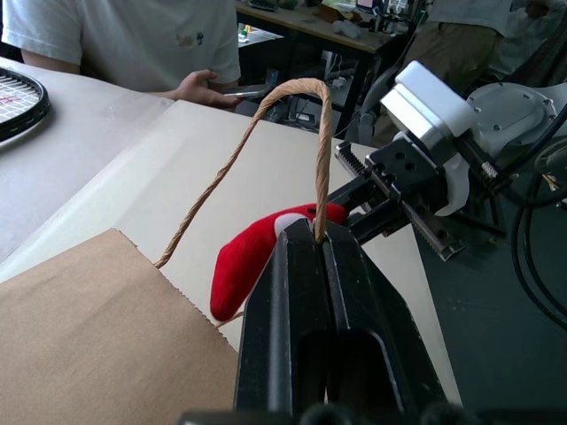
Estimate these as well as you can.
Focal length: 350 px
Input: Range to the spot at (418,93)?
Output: The depth is 0.186 meters.
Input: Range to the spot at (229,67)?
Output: The depth is 0.867 meters.
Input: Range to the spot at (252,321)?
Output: The depth is 0.062 meters.
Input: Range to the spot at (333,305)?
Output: The depth is 0.063 meters.
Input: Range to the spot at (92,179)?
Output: The depth is 0.379 meters.
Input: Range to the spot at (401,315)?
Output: The depth is 0.064 meters.
